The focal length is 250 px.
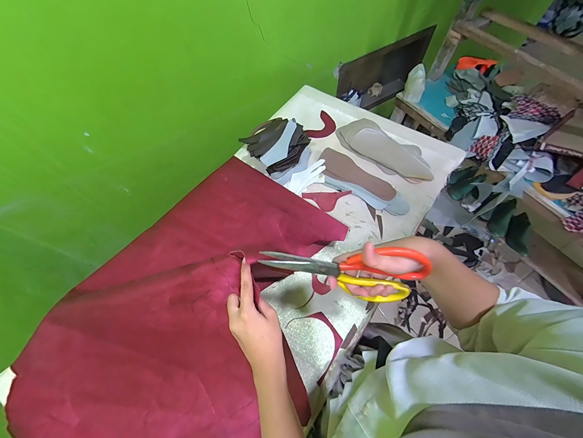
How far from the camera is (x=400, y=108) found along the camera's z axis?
43.71 inches

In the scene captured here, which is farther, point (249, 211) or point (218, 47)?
point (218, 47)

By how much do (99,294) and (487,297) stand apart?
0.682m

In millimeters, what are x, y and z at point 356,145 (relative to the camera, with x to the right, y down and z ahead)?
(206, -232, 780)

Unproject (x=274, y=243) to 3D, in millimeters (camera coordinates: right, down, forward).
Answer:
(-45, 66, 653)

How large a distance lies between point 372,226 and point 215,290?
44.6 centimetres

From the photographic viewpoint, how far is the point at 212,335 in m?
0.472

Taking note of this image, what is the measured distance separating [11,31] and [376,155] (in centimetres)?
99.3

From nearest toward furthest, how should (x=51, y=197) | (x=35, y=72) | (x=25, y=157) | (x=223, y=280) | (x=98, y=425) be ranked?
(x=223, y=280) → (x=98, y=425) → (x=35, y=72) → (x=25, y=157) → (x=51, y=197)

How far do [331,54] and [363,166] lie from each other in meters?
0.682

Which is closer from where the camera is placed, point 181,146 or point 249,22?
point 249,22

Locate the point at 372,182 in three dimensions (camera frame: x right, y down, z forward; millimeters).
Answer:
(242, -107, 733)

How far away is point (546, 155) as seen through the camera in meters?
0.825

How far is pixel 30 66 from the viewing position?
2.180 feet

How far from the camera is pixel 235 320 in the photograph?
341mm

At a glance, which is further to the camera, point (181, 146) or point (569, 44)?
point (181, 146)

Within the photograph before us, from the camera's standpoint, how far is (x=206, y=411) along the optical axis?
0.488 meters

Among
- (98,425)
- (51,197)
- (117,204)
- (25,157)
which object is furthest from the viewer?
(117,204)

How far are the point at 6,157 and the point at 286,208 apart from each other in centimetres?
91.7

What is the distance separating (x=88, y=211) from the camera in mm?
1103

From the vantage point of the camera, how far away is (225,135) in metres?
1.099

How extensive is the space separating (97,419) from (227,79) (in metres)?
1.047

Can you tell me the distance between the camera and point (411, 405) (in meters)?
0.243
